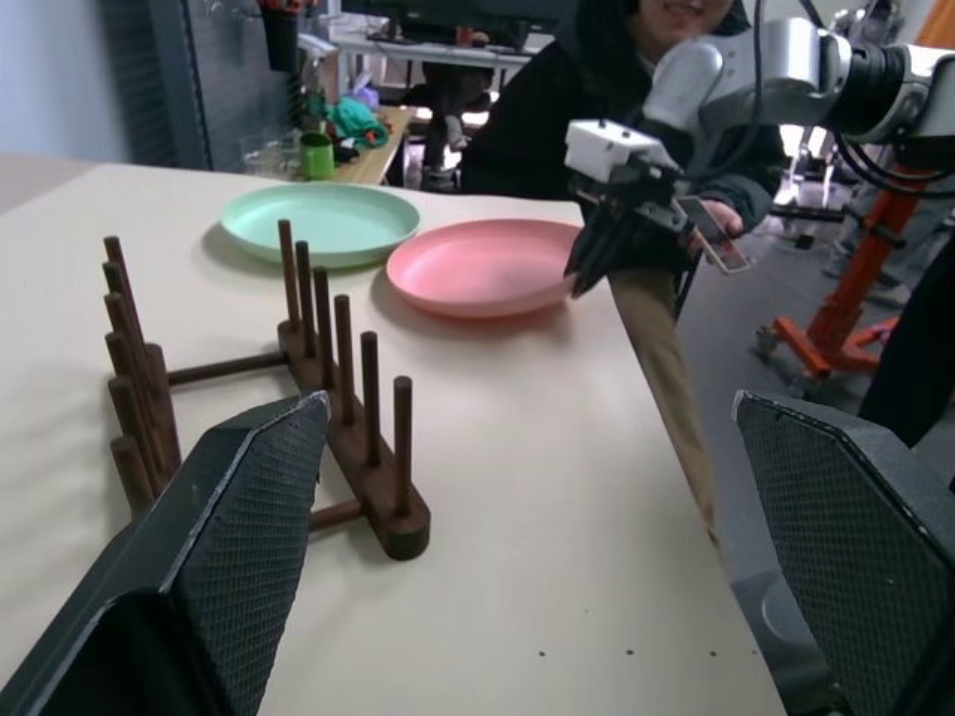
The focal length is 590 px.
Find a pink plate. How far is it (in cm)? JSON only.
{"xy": [499, 267], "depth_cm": 56.7}
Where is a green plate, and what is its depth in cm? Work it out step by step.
Pixel: (352, 224)
Edge pixels: (223, 225), (418, 225)
Span in pixels = 418 − 223 = 195 px
True span ≈ 19.1 cm
Depth = focal length × true span ÷ span in pixels = 590 × 19.1 ÷ 195 = 57.8 cm
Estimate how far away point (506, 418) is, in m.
0.37
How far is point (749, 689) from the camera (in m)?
0.24
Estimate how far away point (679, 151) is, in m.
0.46
